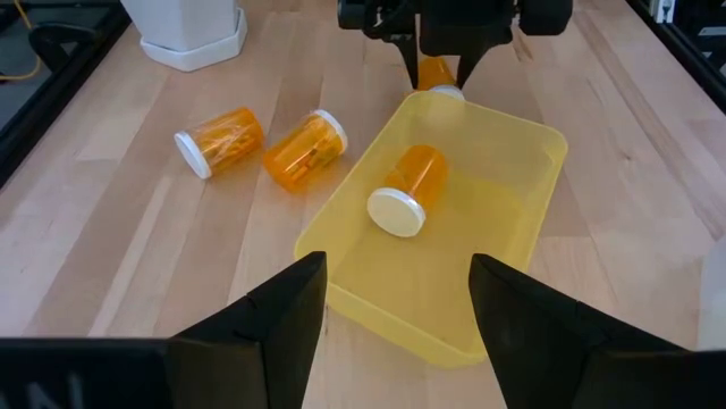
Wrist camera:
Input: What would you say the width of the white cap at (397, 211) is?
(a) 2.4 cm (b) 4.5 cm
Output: b
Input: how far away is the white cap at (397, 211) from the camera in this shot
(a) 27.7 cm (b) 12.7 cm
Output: a
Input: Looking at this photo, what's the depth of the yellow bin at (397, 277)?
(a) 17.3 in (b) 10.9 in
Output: b
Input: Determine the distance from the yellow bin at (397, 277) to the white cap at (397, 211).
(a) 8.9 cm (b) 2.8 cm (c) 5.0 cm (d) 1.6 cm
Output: c
